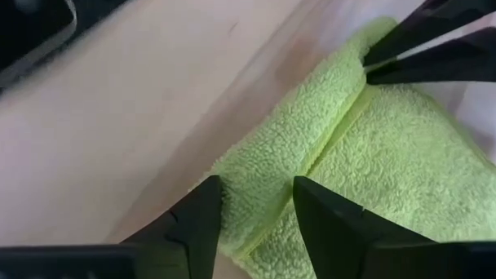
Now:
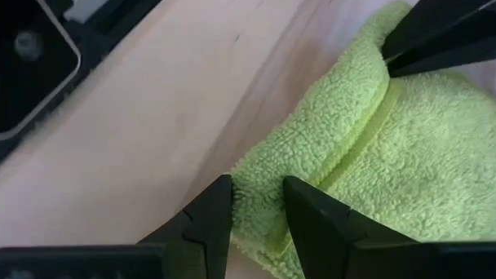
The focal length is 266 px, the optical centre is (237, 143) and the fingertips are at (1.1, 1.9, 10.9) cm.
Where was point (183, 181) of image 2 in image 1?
[151, 173]
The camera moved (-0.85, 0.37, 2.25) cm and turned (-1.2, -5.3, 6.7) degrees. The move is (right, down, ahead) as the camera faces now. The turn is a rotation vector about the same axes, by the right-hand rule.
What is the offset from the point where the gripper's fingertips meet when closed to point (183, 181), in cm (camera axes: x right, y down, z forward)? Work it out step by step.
Match in image 1: (151, 173)
Lens distortion: small
Corrected for the turn = (151, 173) rotated by (1.2, 5.3, -6.7) degrees = (181, 175)
Disparity in y = 175 − 181 = -6 px, too small to triangulate
Estimated depth ≈ 9.3 cm
Right of the camera = (x − centre x) × depth ÷ focal length = (183 − 237) × 9.3 ÷ 266 = -1.9 cm
Down from the camera = (y − centre y) × depth ÷ focal length = (181 − 143) × 9.3 ÷ 266 = 1.3 cm
Offset = (right, down, depth) − fingertips = (-1.9, 1.3, 9.3) − (1.1, 1.9, 10.9) = (-3.0, -0.6, -1.6) cm
Between the fingers? maybe
